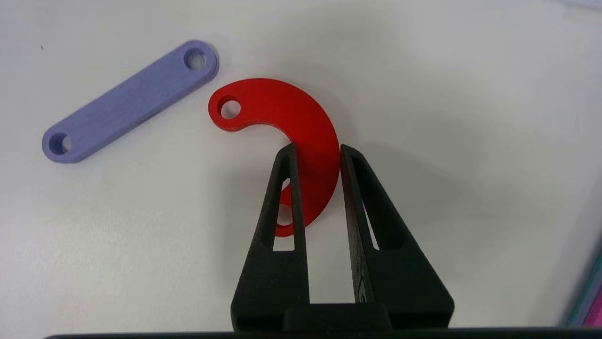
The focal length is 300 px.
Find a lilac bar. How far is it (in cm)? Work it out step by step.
Location: (168, 80)
Opposite edges: (46, 156), (213, 51)
Span in the image = √((213 - 46)² + (156 - 51)²) = 197 px
Actual span ≈ 8.9 cm
Distance from the camera = focal length · actual span / span in the image = 300 · 8.9 / 197 = 13.6 cm
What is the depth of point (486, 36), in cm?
14.5
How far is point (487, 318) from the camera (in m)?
0.134
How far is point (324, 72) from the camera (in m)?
0.145
